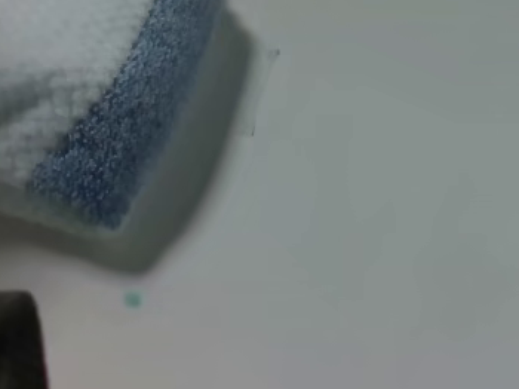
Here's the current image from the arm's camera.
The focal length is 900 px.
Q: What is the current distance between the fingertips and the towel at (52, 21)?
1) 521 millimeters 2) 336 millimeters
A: 2
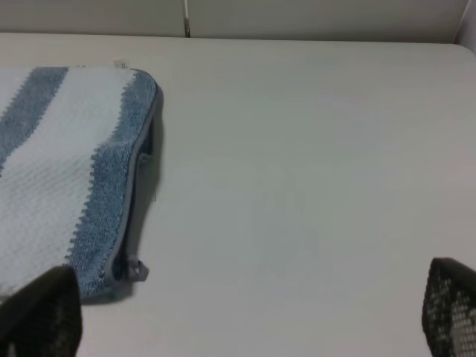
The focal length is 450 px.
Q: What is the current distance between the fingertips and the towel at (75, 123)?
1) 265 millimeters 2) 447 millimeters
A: 2
